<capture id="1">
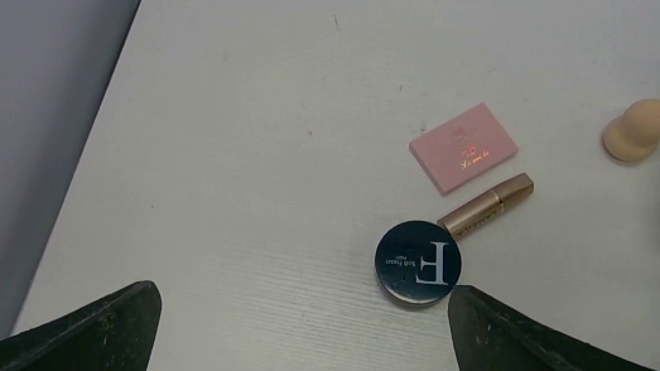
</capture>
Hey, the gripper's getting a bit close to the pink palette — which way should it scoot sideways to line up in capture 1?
Right
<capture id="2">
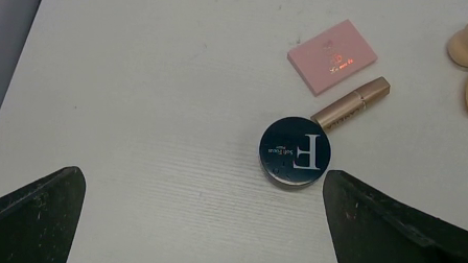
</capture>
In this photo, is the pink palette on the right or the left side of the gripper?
Right
